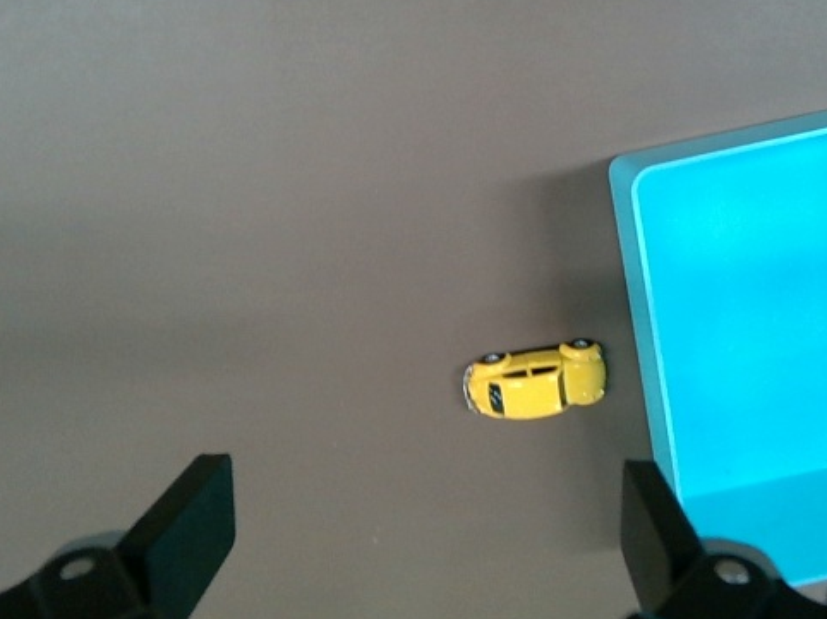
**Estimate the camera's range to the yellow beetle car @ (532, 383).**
49.4 centimetres

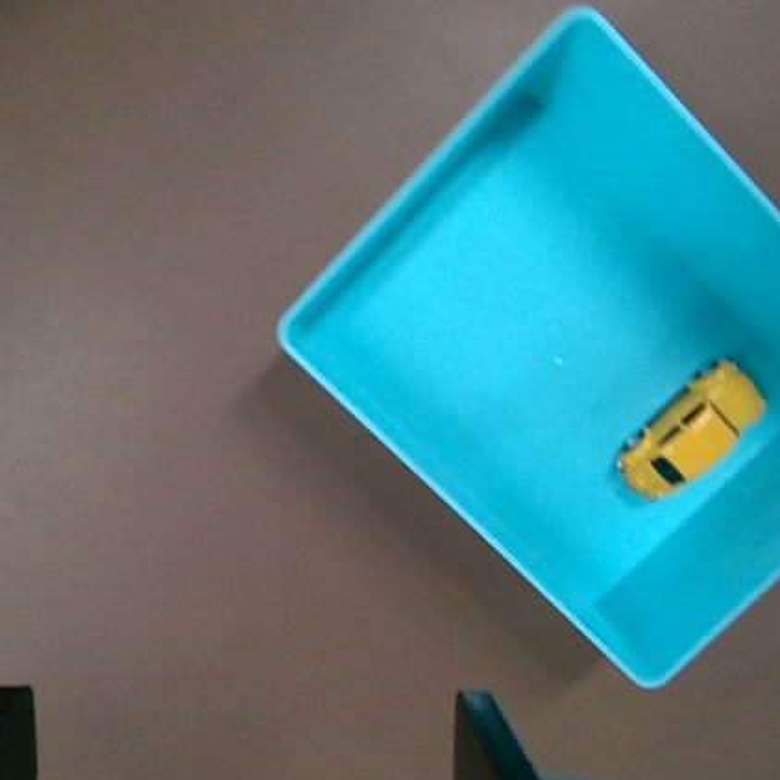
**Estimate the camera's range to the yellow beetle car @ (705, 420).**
47.6 centimetres

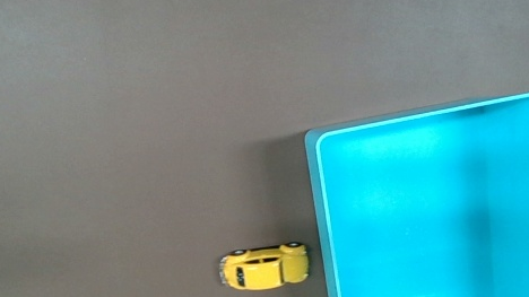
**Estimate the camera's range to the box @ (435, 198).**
55.1 centimetres

